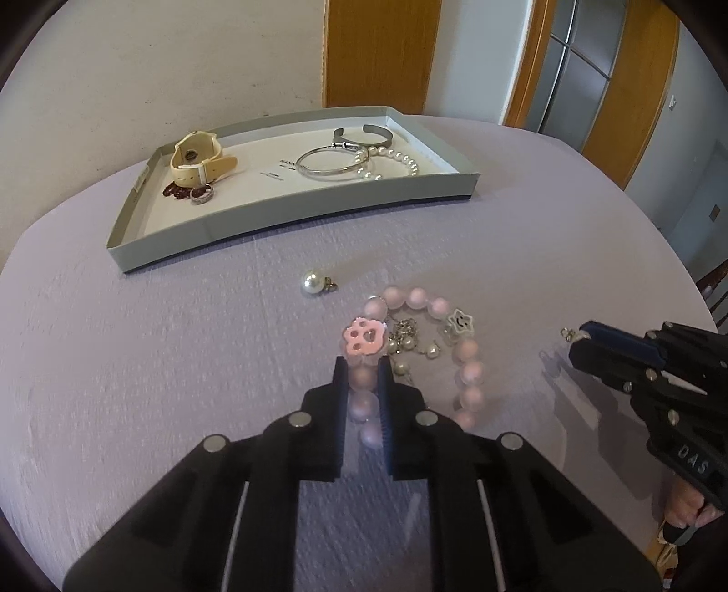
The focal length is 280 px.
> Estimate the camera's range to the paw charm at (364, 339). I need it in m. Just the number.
0.130
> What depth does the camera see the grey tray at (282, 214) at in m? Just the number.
0.175
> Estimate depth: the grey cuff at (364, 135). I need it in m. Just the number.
0.292
